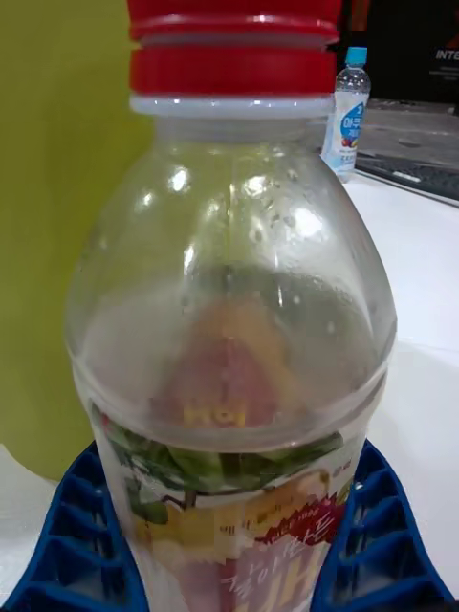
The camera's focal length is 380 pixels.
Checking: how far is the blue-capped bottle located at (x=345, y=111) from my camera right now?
It's 59.9 cm away.
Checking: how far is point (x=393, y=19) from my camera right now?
It's 425.3 cm away.
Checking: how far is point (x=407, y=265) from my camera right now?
It's 42.3 cm away.
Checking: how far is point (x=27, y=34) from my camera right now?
It's 7.8 cm away.
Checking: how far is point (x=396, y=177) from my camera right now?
It's 67.7 cm away.
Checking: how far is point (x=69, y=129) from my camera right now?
It's 9.0 cm away.
